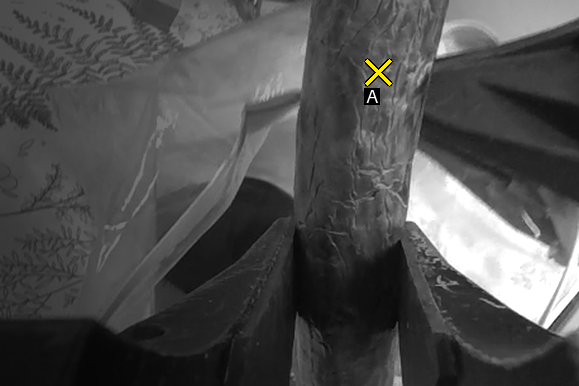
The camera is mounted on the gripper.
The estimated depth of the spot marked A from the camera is 0.11 m.
